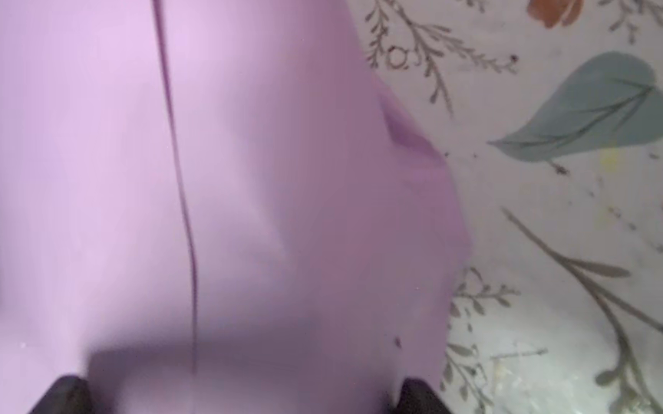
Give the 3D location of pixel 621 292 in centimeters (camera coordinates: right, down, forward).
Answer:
(6.0, 1.5, 12.6)

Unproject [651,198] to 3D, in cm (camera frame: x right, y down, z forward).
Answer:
(6.4, -0.3, 12.1)

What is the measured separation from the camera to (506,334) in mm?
137

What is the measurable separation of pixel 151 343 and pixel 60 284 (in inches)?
0.88

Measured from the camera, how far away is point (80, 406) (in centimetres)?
8.9

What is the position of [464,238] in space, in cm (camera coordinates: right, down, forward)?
(3.1, 0.6, 13.8)

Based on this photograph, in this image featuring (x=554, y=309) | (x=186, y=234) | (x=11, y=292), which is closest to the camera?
(x=186, y=234)

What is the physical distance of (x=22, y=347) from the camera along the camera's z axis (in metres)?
0.106

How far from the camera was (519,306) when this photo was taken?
0.443 feet

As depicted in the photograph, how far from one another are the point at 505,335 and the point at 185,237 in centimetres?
8.8

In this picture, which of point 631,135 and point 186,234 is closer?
point 186,234

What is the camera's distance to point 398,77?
0.455ft

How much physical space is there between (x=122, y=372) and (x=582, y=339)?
0.323 ft

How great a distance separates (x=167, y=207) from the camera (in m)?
0.079

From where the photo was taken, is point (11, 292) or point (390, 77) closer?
point (11, 292)

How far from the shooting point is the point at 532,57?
0.410 ft

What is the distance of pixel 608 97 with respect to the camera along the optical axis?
120mm

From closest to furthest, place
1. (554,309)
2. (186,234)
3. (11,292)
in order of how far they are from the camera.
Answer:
1. (186,234)
2. (11,292)
3. (554,309)

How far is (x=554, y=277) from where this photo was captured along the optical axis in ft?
0.429

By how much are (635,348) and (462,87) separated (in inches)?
2.47

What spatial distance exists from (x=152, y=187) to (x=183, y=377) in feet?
0.100

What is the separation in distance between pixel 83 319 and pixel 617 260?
0.110 metres
